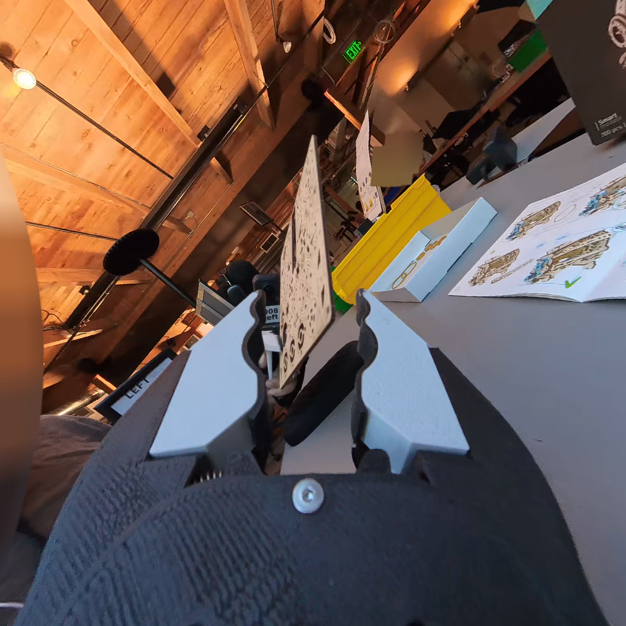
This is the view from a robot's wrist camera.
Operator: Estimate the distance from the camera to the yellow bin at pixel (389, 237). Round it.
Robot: 0.55 m from the camera.
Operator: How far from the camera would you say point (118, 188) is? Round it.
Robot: 3.39 m, roughly.
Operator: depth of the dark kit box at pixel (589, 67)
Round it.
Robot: 0.23 m from the camera.
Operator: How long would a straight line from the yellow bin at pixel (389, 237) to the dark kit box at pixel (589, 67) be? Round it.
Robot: Around 0.33 m, point to point.
